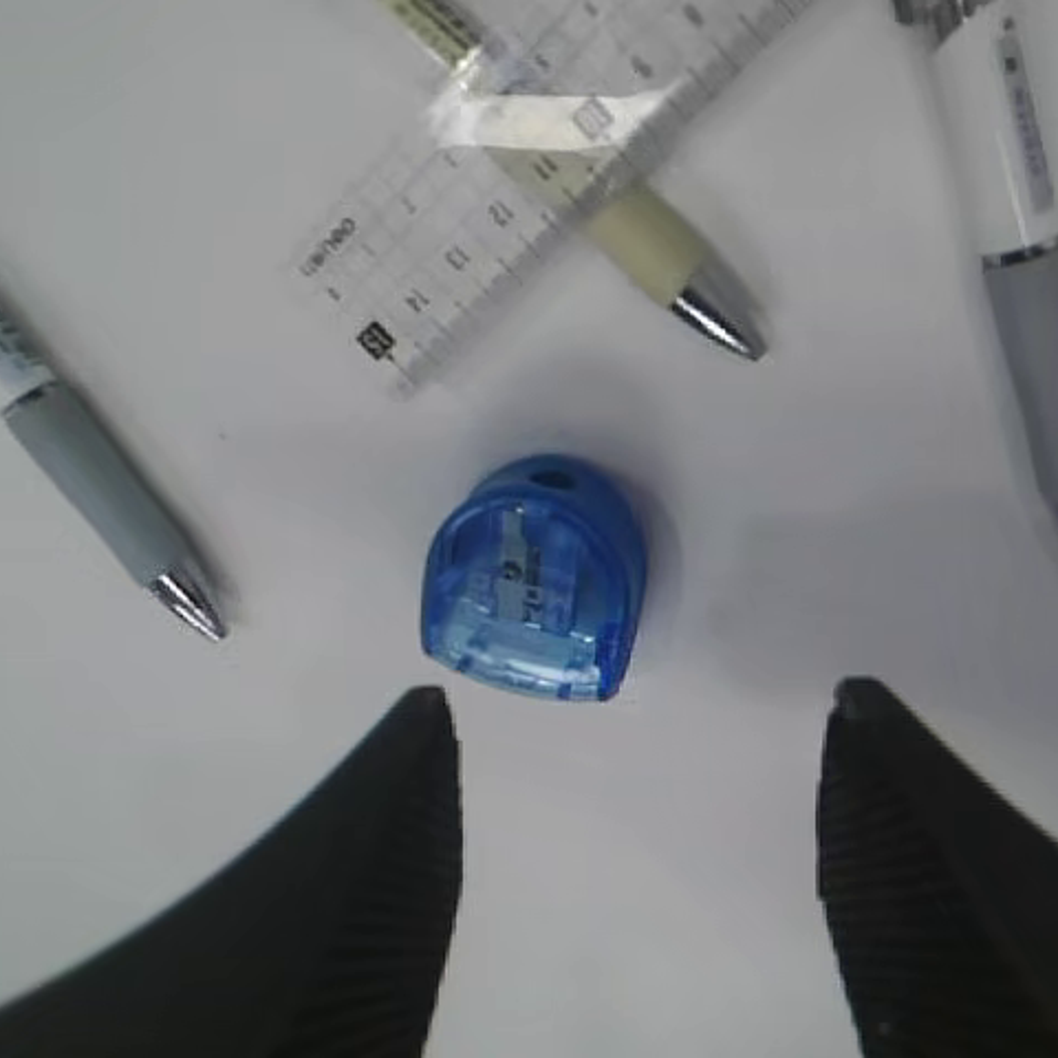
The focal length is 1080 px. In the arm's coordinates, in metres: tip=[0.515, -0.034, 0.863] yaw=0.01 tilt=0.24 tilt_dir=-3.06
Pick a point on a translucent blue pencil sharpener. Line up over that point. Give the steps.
Translucent blue pencil sharpener: at (536, 571)
Where the gripper would land: (721, 461)
Error right in the picture ≈ -0.028 m
Error up in the picture ≈ -0.015 m
Picture right, in the arm's axes = (cos(yaw), sin(yaw)) = (cos(0.01), sin(0.01)) = (1.000, 0.010)
Picture up, in the arm's axes = (-sin(yaw), cos(yaw)) = (-0.010, 1.000)
Move = error right × picture right + error up × picture up = -0.028 × (1.000, 0.010) + (-0.015) × (-0.010, 1.000) = (-0.028, -0.015) m
Target = tip + move = (0.515, -0.034) + (-0.028, -0.015) = (0.487, -0.049) m
Distance to move = √((-0.028)² + (-0.015)²) = 0.032 m
Lined up before the move (within 0.02 m)? 0.032 ≥ 0.02, so no
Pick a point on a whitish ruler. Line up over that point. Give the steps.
Whitish ruler: at (433, 236)
Where the gripper would land: (721, 461)
Error right in the picture ≈ -0.046 m
Error up in the picture ≈ 0.037 m
Picture right, in the arm's axes = (cos(yaw), sin(yaw)) = (cos(0.01), sin(0.01)) = (1.000, 0.010)
Picture up, in the arm's axes = (-sin(yaw), cos(yaw)) = (-0.010, 1.000)
Move = error right × picture right + error up × picture up = -0.046 × (1.000, 0.010) + 0.037 × (-0.010, 1.000) = (-0.046, 0.037) m
Target = tip + move = (0.515, -0.034) + (-0.046, 0.037) = (0.469, 0.003) m
Distance to move = √((-0.046)² + 0.037²) = 0.059 m
Lined up before the move (within 0.02 m)? 0.059 ≥ 0.02, so no
